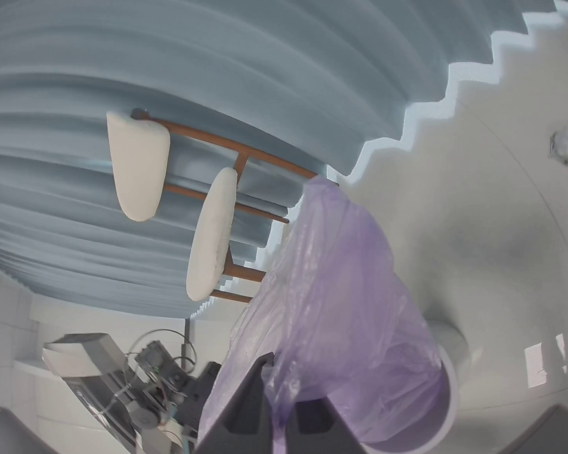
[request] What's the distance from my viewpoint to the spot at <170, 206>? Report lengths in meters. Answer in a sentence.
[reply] Looking through the camera, the spot at <170, 206> is about 0.815m away.
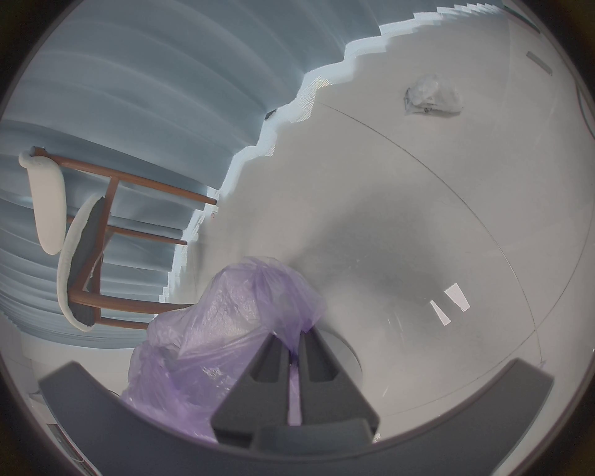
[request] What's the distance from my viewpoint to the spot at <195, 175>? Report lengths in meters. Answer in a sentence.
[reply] Looking through the camera, the spot at <195, 175> is about 0.463m away.
